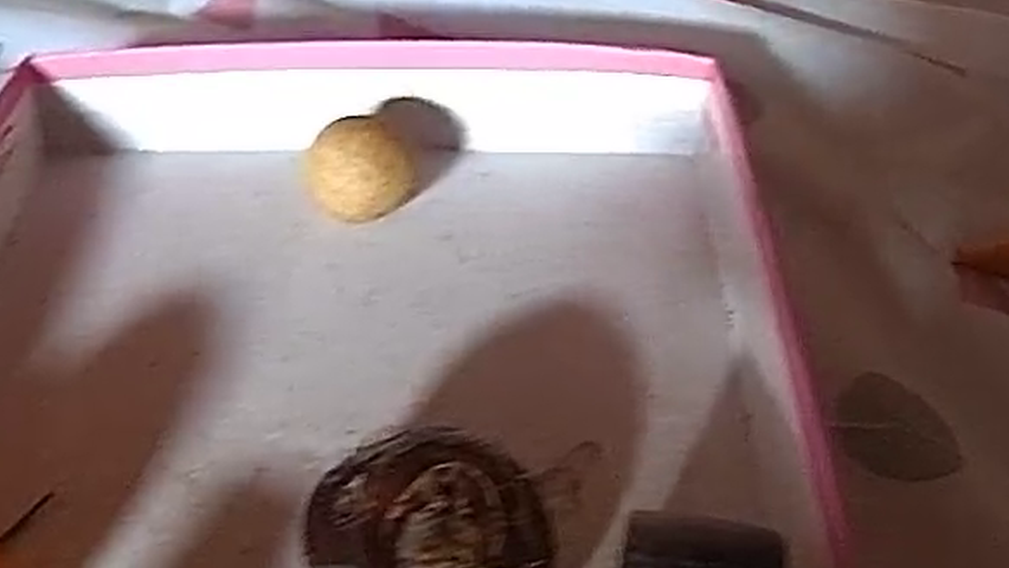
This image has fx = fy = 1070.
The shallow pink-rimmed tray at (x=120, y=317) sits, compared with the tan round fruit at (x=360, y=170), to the left in the photo.
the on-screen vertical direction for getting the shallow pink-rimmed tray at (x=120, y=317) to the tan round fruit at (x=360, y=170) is up
